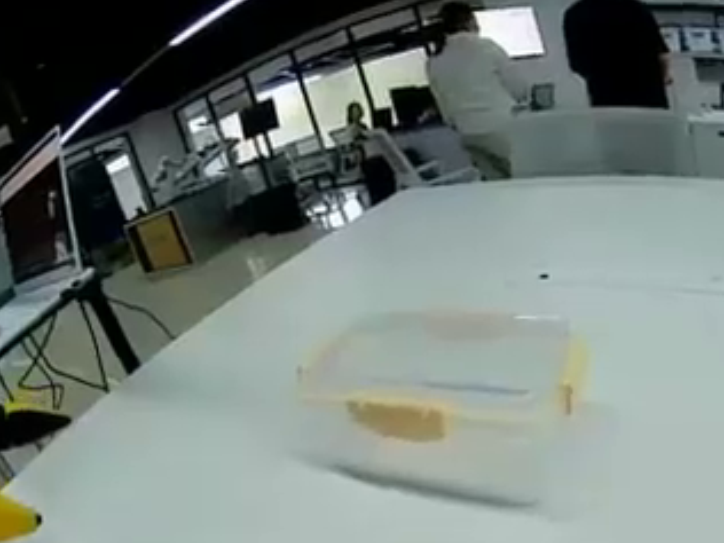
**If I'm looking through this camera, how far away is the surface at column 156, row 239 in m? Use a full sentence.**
The distance from the camera to the surface at column 156, row 239 is 4.60 meters.

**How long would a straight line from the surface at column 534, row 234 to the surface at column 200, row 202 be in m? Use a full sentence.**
The distance from the surface at column 534, row 234 to the surface at column 200, row 202 is 4.34 meters.

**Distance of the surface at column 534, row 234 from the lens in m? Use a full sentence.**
In camera coordinates, the surface at column 534, row 234 has a depth of 0.69 meters.

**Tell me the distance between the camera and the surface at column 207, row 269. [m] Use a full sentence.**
The distance between the lens and the surface at column 207, row 269 is 4.10 meters.

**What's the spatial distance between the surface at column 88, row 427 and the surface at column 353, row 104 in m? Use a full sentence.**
The distance from the surface at column 88, row 427 to the surface at column 353, row 104 is 5.12 meters.

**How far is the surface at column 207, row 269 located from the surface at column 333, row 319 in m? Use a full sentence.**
The segment joining the surface at column 207, row 269 and the surface at column 333, row 319 has a length of 3.76 meters.

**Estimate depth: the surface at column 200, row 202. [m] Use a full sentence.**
The camera sees the surface at column 200, row 202 at a depth of 4.57 meters.

